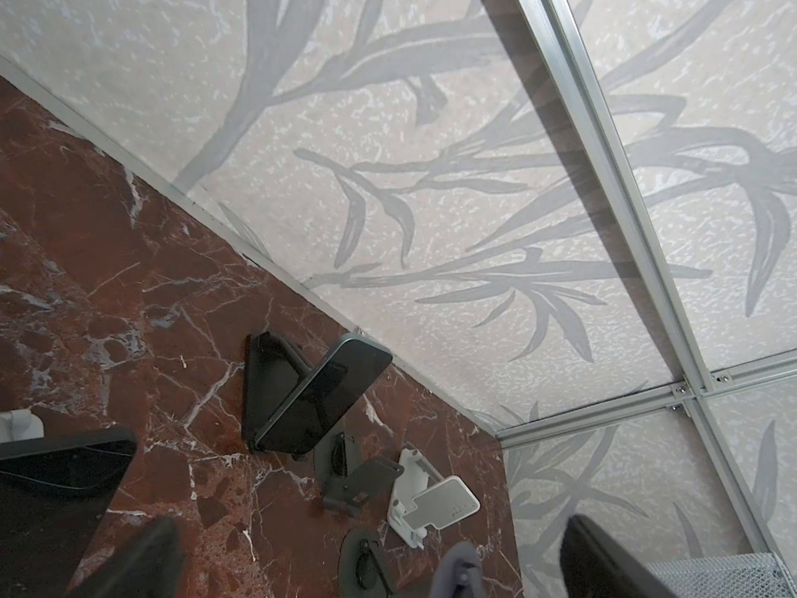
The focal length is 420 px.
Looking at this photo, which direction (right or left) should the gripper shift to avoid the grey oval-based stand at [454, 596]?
left
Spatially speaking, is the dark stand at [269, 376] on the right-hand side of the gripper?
nope
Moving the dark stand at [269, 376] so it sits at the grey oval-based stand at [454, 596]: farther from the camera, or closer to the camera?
closer
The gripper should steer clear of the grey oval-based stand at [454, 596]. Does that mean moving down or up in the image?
up
